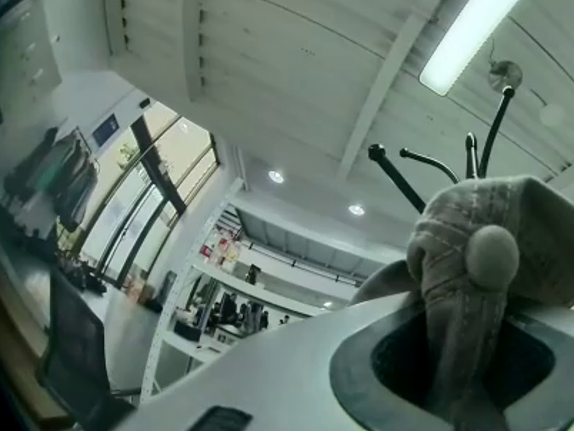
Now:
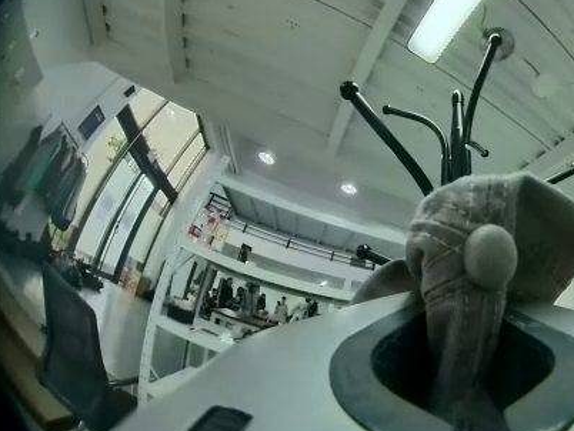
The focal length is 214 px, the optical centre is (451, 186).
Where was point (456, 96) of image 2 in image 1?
[470, 139]
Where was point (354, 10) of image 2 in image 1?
[368, 41]
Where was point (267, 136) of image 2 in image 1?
[278, 157]
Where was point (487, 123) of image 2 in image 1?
[495, 150]
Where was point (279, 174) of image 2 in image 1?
[288, 195]
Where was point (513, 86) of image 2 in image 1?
[521, 116]
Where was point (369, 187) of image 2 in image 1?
[376, 210]
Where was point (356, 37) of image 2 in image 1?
[369, 68]
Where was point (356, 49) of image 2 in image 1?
[368, 79]
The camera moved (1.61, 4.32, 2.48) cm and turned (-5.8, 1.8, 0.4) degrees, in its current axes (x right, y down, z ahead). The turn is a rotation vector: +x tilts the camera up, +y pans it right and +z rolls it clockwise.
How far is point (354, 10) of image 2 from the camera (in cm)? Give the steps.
Match in image 1: (368, 41)
Lens distortion: too large to triangulate
Depth by eye ≈ 106.5 cm
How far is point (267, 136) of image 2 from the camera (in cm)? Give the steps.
Match in image 1: (278, 157)
Lens distortion: too large to triangulate
Depth by eye ≈ 172.3 cm
